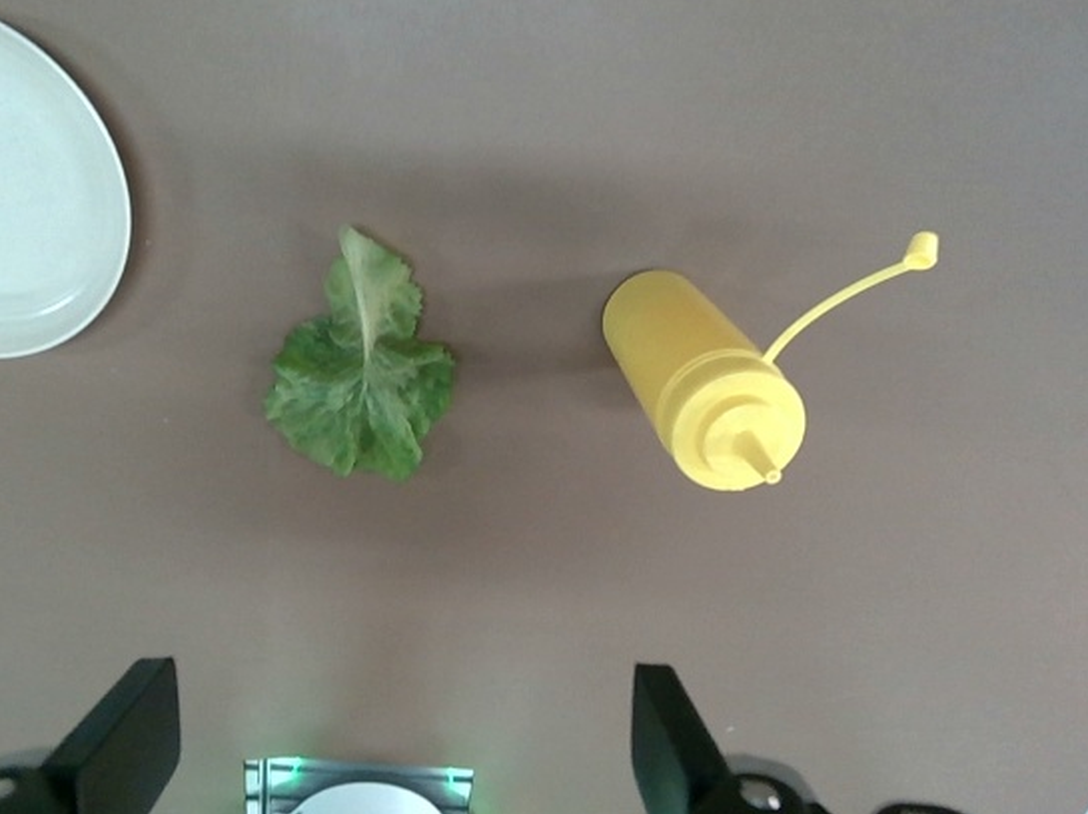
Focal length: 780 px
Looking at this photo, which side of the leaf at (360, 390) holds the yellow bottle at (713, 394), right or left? right
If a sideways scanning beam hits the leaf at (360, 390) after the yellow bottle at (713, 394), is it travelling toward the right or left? left
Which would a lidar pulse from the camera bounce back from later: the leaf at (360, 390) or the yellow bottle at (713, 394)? the leaf
